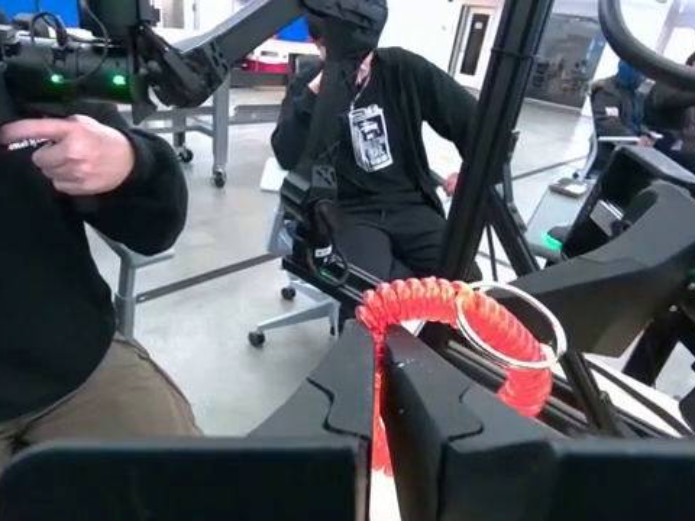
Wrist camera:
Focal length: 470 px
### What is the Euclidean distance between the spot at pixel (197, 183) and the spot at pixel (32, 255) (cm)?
Approximately 289.0 cm.

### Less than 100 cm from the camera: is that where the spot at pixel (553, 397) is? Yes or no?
Yes

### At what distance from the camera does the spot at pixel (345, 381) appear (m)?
Approximately 0.074 m.

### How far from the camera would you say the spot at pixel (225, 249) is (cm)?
I'd estimate 251.5 cm.

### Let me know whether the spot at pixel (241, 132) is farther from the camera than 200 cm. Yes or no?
Yes

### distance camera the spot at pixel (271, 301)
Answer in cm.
Somewhere near 214.5 cm.

